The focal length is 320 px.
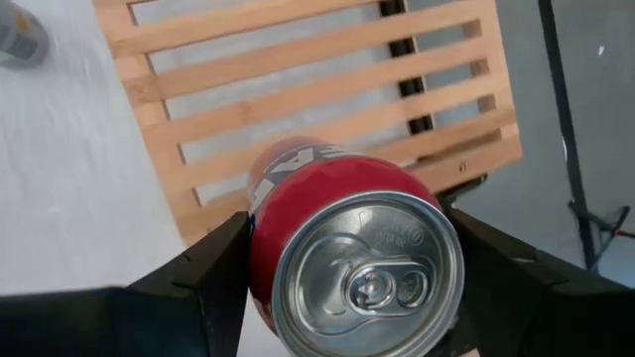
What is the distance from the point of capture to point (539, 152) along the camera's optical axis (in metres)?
1.356

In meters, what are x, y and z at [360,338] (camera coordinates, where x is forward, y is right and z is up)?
(0.088, 0.012, -0.044)

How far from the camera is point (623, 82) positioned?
1433mm

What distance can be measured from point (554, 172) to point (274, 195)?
165.9 cm

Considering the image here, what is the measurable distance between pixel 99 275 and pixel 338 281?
0.358 m

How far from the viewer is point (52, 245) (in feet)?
1.076

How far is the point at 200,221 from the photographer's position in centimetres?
20.0

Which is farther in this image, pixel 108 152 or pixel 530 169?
pixel 530 169

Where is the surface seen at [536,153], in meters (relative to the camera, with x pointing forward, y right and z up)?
(1.352, 0.932, 0.110)

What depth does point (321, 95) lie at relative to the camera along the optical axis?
0.685 ft

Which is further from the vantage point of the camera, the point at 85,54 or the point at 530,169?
the point at 530,169

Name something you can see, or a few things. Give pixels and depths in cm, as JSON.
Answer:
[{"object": "red can", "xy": [347, 252], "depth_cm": 8.5}]

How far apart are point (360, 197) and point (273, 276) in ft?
0.099

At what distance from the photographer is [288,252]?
0.082m

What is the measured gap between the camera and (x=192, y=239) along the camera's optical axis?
200mm

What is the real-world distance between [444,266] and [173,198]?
0.534 ft

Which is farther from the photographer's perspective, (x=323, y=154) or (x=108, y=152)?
(x=108, y=152)

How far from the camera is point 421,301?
0.292 feet
